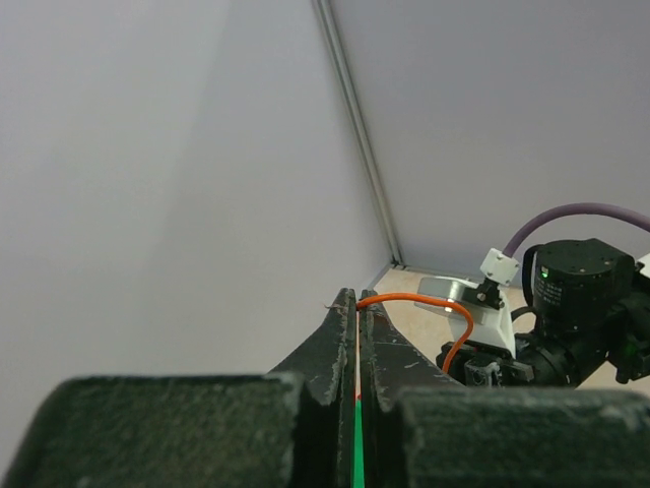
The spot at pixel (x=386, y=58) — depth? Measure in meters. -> 0.915 m
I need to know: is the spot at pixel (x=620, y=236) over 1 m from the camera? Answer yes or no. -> No
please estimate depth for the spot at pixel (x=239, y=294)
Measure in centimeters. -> 85.8 cm
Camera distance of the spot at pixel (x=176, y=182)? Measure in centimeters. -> 73.8 cm
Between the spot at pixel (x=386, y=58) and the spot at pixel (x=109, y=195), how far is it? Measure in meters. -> 0.603 m
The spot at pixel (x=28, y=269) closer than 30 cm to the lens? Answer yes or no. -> No
